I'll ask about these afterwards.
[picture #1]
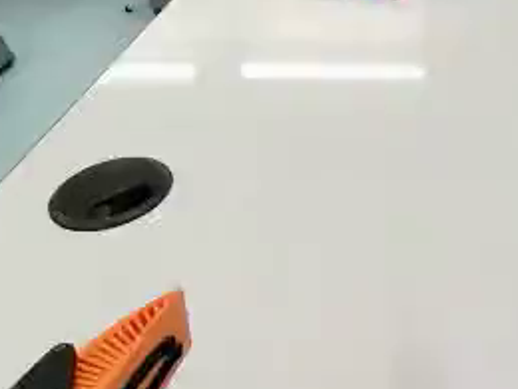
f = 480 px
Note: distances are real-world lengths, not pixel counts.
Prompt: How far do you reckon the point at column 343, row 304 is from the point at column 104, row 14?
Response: Best guess: 123 in.

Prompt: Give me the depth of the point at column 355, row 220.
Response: 13 in or so.

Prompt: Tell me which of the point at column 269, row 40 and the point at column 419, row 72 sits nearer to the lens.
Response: The point at column 419, row 72, by the look of it.

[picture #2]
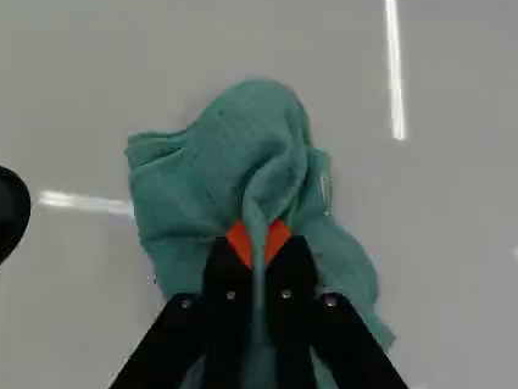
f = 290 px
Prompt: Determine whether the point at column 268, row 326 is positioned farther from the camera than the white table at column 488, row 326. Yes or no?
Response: No

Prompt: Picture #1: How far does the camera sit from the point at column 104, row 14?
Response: Approximately 120 in.

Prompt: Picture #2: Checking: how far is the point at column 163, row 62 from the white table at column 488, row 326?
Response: It's about 13 in.

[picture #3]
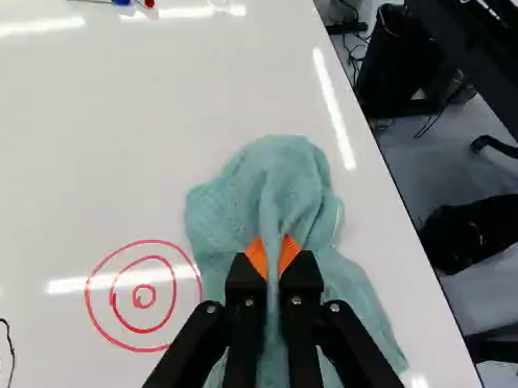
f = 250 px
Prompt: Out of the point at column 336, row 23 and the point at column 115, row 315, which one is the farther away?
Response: The point at column 336, row 23, it's more distant.

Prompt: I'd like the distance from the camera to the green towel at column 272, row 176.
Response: That's 8 in.

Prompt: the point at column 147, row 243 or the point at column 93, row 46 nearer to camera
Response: The point at column 147, row 243 is nearer.

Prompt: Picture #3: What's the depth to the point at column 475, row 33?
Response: Roughly 21 in.

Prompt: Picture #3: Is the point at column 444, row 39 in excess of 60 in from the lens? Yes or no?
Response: No

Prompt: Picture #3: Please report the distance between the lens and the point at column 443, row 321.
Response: Roughly 8 in from the viewpoint.

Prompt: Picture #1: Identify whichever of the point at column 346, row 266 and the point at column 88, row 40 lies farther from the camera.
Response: The point at column 88, row 40 is further.

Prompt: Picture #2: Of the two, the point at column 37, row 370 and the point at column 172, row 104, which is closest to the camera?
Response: The point at column 37, row 370 is closer.

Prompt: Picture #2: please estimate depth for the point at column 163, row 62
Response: That's 10 in.

